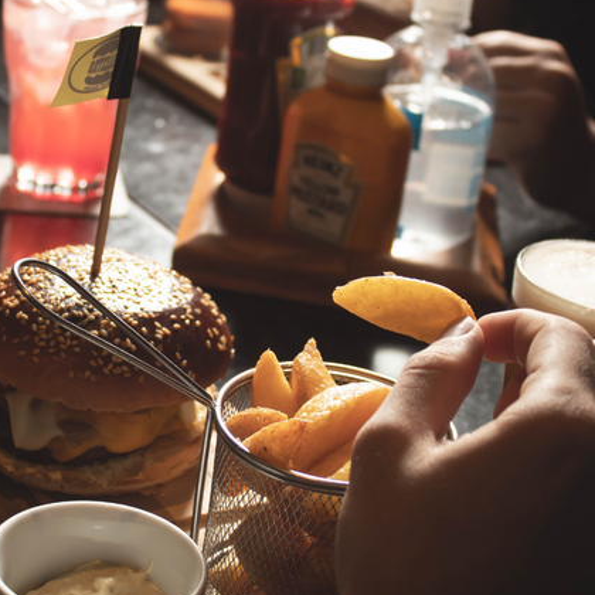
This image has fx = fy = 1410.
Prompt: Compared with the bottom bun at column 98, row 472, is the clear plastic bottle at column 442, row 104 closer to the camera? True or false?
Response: False.

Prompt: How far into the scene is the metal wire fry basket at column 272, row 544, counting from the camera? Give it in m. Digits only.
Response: 0.493

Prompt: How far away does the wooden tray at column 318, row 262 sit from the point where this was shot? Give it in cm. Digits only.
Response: 74.8

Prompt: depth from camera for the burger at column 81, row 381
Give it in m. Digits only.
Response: 0.577

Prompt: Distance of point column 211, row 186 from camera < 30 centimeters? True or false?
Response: False.

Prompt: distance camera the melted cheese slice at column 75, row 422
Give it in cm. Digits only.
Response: 59.1

